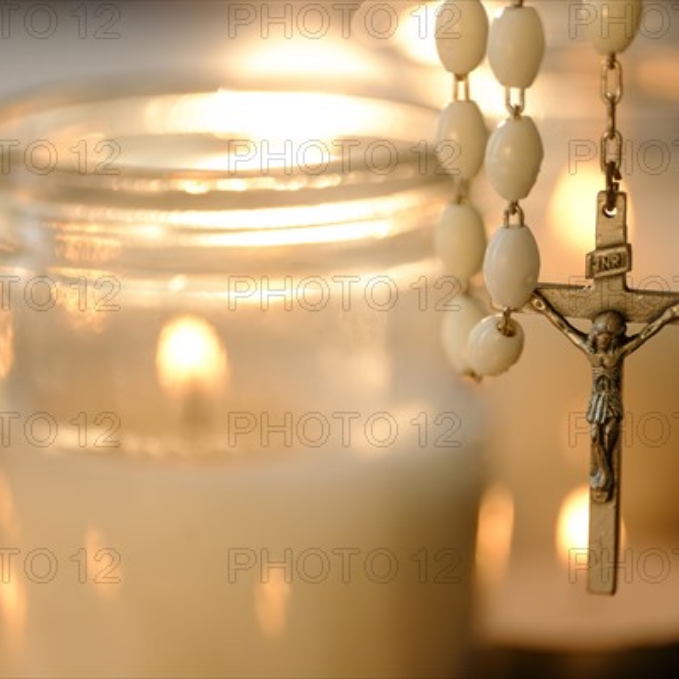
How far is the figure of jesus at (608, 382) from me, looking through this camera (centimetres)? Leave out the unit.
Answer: 28.5
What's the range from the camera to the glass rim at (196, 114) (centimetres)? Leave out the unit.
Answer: 35.4
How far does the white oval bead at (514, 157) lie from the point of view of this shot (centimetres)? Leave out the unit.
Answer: 27.1
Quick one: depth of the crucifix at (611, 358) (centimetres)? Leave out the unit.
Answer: 28.5
